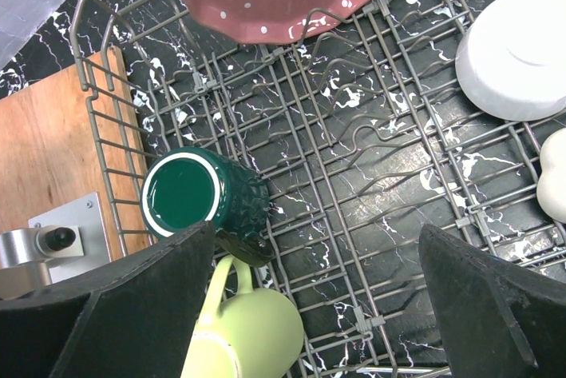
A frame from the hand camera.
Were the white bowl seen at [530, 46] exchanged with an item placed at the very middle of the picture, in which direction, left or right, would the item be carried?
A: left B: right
B
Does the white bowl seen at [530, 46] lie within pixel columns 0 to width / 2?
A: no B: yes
A
